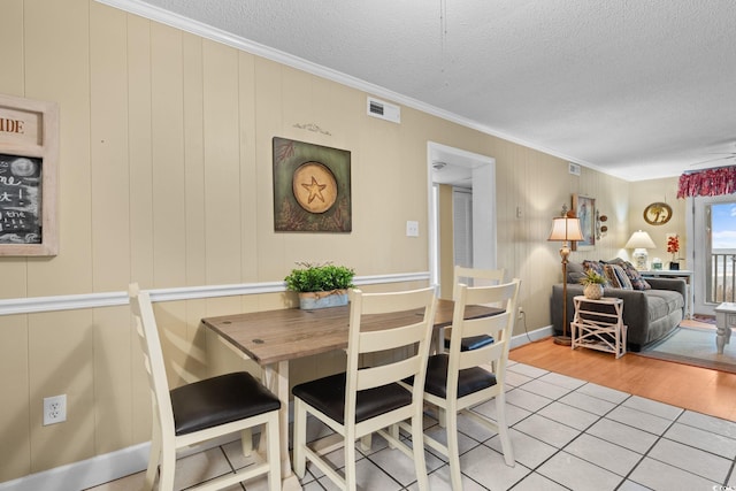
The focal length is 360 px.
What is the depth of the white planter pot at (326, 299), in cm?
224.4
